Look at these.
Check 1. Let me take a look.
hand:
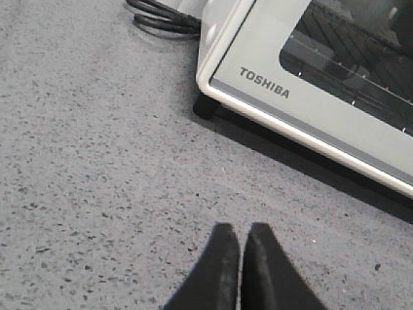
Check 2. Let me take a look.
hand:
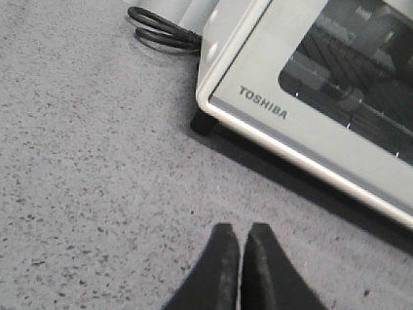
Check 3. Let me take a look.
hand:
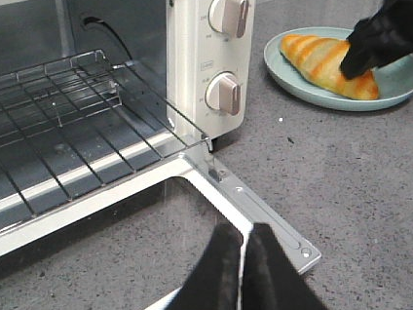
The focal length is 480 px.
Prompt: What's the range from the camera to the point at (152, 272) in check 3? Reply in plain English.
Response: The camera is 36.6 centimetres from the point at (152, 272) in check 3.

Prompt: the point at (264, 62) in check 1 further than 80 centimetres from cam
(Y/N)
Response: N.

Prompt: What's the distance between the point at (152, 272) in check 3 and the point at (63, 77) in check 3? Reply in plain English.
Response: About 23.3 centimetres, straight-line.

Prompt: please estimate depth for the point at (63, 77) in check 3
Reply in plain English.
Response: 49.4 centimetres, roughly.

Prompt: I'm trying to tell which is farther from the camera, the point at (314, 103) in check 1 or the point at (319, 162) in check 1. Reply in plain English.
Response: The point at (319, 162) in check 1.

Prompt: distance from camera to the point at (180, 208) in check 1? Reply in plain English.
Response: The camera is 26.9 centimetres from the point at (180, 208) in check 1.

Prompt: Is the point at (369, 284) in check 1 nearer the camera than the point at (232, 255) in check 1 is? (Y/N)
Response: N.

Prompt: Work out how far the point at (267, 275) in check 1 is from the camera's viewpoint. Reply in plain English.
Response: Depth: 8.8 centimetres.

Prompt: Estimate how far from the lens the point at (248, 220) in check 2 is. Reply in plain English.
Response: 31.4 centimetres from the camera.

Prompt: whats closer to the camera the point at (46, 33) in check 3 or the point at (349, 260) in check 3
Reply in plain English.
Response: Pretty sure it's the point at (349, 260) in check 3.

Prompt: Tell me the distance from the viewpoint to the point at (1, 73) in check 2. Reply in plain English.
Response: It's roughly 30.7 centimetres from the lens.

